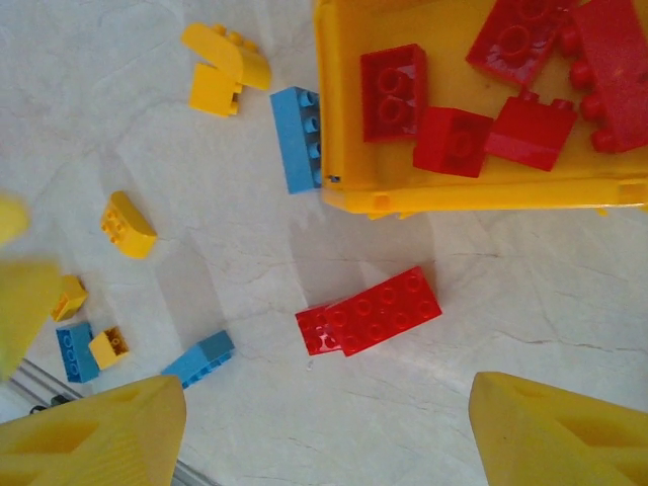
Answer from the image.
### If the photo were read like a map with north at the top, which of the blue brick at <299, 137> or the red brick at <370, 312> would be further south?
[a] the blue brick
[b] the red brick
b

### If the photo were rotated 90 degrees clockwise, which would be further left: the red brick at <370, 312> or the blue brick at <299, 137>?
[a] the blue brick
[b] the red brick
b

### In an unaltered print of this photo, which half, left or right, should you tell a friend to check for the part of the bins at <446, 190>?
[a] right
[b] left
a

